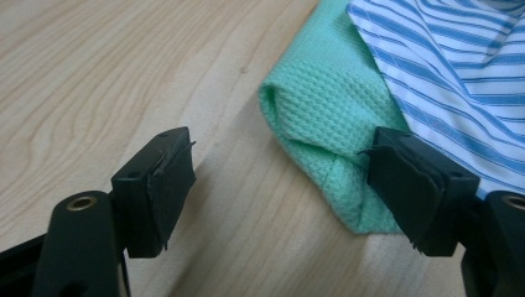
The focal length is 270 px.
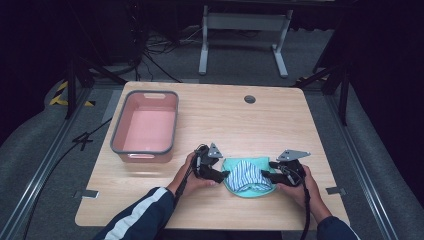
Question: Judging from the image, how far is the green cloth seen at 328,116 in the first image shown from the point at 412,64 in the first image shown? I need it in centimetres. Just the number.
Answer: 3.9

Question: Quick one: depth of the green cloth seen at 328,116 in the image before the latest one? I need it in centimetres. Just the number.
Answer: 9.3

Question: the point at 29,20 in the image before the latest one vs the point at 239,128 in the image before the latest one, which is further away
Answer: point at 29,20 in the image before the latest one

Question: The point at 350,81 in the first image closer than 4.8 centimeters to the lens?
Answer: No.

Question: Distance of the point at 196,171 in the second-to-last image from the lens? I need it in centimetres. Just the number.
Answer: 10.6

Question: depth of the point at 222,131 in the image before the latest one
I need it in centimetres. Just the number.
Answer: 11.5

